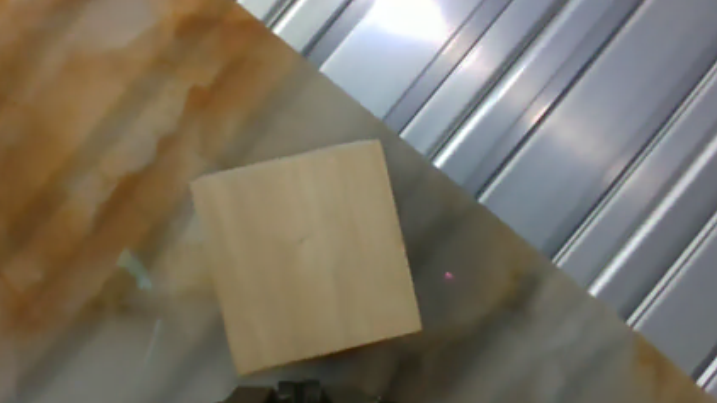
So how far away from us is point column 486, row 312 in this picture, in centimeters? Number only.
30.3

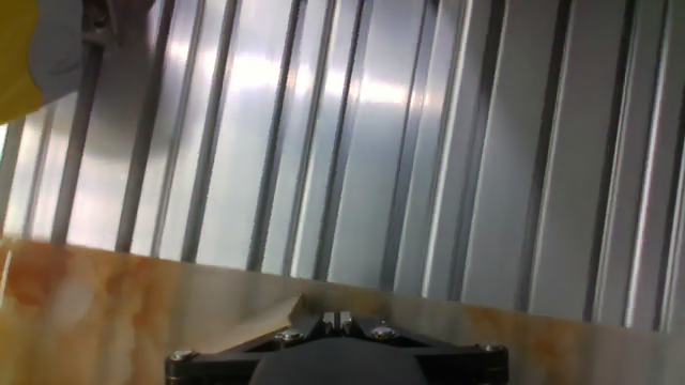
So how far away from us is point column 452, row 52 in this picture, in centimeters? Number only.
29.1

